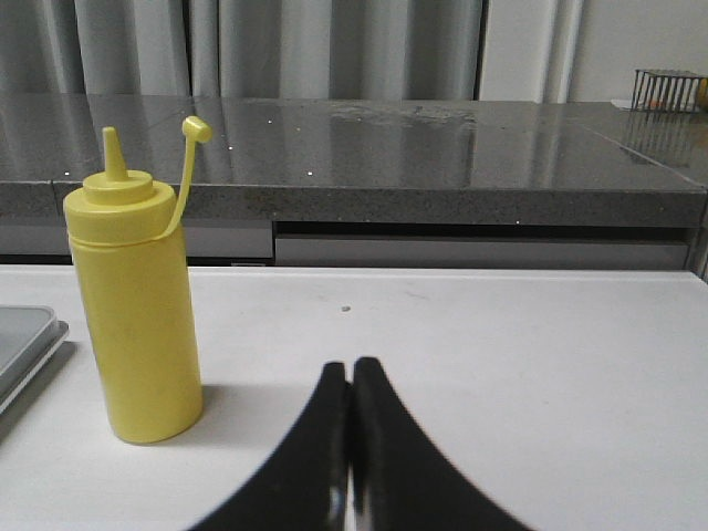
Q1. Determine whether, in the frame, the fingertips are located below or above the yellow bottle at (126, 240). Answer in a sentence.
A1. The fingertips appear below the yellow bottle at (126, 240) in the frame.

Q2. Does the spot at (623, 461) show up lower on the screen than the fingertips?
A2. Yes.

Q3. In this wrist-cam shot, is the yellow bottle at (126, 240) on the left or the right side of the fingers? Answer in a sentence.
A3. In this image, the yellow bottle at (126, 240) sits on the gripper's left.

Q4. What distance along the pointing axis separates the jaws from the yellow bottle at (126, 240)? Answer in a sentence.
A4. To be level with the yellow bottle at (126, 240), the gripper must still advance 7.4 inches.

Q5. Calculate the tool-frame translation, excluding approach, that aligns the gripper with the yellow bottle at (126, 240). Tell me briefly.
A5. You'd move 5.1 inches left and 1.2 inches down.

